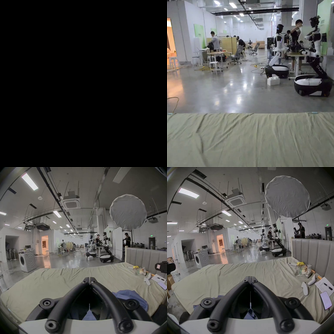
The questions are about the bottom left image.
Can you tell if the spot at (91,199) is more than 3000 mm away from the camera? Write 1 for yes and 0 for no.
1

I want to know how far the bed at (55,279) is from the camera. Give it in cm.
72.5 cm.

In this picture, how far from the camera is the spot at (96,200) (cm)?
363.7 cm.

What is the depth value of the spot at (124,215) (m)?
0.981 m.

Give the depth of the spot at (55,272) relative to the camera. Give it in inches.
38.6 in.

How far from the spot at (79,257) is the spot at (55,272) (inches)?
136.9 in.

